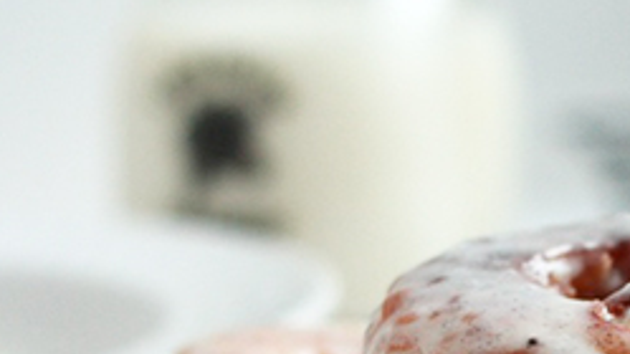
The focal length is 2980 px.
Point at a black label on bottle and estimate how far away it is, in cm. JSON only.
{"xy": [223, 137], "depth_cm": 83.9}
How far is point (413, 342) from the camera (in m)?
0.469
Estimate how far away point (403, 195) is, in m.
0.855
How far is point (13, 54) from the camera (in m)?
1.118
